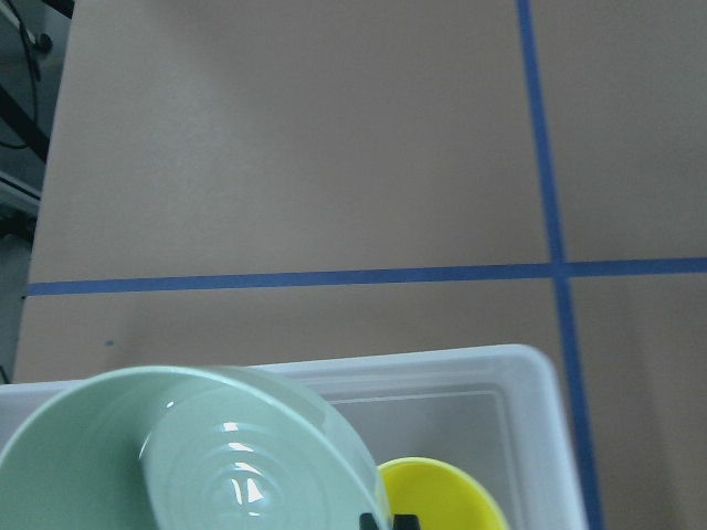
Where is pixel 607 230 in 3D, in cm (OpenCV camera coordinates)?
(16.5, -2.5, 33.6)

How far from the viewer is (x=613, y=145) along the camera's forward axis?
0.350m

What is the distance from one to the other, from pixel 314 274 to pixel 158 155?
16.8cm

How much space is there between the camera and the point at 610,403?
308mm

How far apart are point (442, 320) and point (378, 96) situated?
7.08 inches

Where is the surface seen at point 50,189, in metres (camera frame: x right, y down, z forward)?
(-0.250, -0.065, 0.422)

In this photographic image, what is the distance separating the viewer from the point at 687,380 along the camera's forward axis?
304mm

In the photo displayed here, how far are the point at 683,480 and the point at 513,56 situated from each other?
0.301 meters

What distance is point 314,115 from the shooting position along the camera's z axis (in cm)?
40.0

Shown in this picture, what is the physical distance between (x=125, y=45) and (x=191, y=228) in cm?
19.3

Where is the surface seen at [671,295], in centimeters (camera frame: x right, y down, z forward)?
(19.7, 1.7, 31.8)

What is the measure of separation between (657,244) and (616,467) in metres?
0.141

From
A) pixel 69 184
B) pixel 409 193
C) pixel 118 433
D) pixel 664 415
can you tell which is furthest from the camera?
pixel 69 184

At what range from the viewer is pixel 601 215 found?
0.339 metres

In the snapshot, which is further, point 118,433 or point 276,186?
point 276,186

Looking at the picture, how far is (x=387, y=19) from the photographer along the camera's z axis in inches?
16.25

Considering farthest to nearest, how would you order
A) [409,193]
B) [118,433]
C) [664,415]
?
[409,193] → [664,415] → [118,433]

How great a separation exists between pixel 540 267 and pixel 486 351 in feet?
0.428

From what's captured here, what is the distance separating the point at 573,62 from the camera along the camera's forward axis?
1.222ft

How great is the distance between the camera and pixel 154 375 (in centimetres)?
18.1

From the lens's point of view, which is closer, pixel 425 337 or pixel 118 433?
pixel 118 433

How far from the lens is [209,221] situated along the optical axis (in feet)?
1.279
